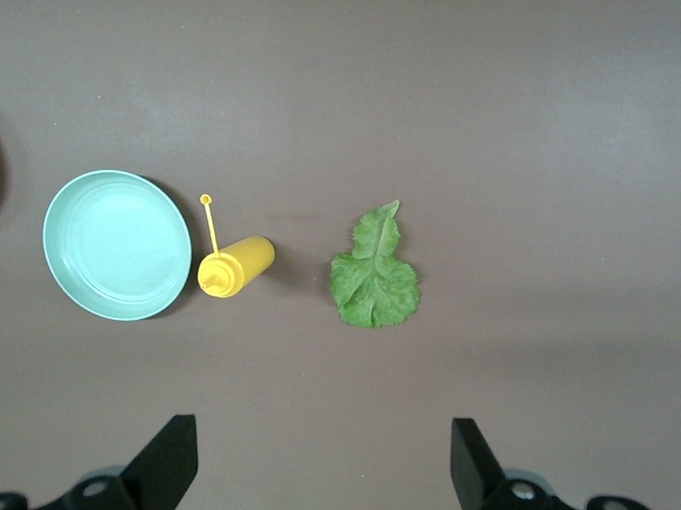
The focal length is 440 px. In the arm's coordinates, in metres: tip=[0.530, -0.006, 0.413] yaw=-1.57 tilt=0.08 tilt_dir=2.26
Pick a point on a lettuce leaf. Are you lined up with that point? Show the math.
Lettuce leaf: pixel (375, 274)
Going straight down, the gripper lands at: (364, 264)
Offset right in the image ≈ 0.014 m
Offset up in the image ≈ -0.013 m
Image right, in the arm's axes = (cos(yaw), sin(yaw)) = (cos(-1.57), sin(-1.57)) = (0.001, -1.000)
Image up, in the arm's axes = (-sin(yaw), cos(yaw)) = (1.000, 0.001)
Move = offset right × image right + offset up × image up = 0.014 × (0.001, -1.000) + (-0.013) × (1.000, 0.001) = (-0.013, -0.014) m
New position = tip + move = (0.530, -0.006) + (-0.013, -0.014) = (0.517, -0.020) m
Distance to move = √((-0.013)² + (-0.014)²) = 0.019 m
Lined up (within 0.02 m)? 0.019 < 0.02, so yes
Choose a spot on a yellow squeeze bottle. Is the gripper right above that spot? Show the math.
Yellow squeeze bottle: pixel (238, 266)
Going straight down, the gripper lands at: (364, 264)
Offset right in the image ≈ -0.124 m
Offset up in the image ≈ 0.018 m
Image right, in the arm's axes = (cos(yaw), sin(yaw)) = (cos(-1.57), sin(-1.57)) = (0.001, -1.000)
Image up, in the arm's axes = (-sin(yaw), cos(yaw)) = (1.000, 0.001)
Move = offset right × image right + offset up × image up = -0.124 × (0.001, -1.000) + 0.018 × (1.000, 0.001) = (0.018, 0.124) m
New position = tip + move = (0.530, -0.006) + (0.018, 0.124) = (0.548, 0.118) m
Distance to move = √(0.018² + 0.124²) = 0.125 m
Lined up (within 0.02 m)? 0.125 ≥ 0.02, so no
